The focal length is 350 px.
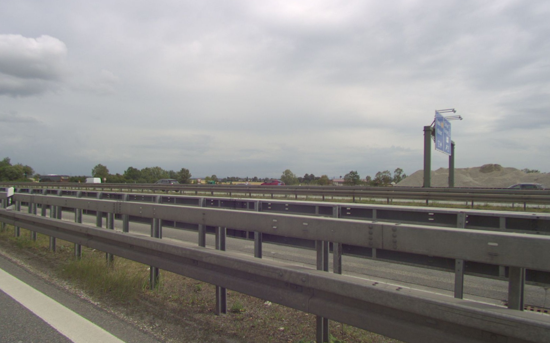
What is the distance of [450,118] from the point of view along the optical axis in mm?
43735

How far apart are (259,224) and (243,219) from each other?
5.20ft

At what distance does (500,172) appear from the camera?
7697cm

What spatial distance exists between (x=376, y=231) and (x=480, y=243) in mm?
2394

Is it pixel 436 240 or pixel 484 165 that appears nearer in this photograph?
pixel 436 240

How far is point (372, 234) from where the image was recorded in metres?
9.30

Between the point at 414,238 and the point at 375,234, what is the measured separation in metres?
0.94

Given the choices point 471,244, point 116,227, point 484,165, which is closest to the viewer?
point 471,244

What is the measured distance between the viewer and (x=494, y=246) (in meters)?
7.95

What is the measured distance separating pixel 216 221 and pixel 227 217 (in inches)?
52.3

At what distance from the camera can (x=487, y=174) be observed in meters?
77.5

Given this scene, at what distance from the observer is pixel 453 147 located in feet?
163

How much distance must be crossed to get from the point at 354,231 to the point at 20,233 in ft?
32.1

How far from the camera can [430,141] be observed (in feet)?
121

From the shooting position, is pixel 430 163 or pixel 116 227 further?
pixel 430 163

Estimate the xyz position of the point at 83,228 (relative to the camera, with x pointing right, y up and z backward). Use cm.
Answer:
(-583, -169, -1010)

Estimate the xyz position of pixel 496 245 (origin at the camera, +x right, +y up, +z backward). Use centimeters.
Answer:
(483, -158, -805)

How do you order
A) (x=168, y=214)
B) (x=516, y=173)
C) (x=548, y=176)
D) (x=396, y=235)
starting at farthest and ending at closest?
(x=516, y=173) > (x=548, y=176) > (x=168, y=214) > (x=396, y=235)

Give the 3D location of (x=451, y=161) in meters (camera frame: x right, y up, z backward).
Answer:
(24.00, 1.32, -49.84)

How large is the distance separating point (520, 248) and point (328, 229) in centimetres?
435

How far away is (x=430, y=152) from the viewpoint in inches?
1443

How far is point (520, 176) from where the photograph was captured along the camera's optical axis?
2884 inches

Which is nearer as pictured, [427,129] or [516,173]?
[427,129]
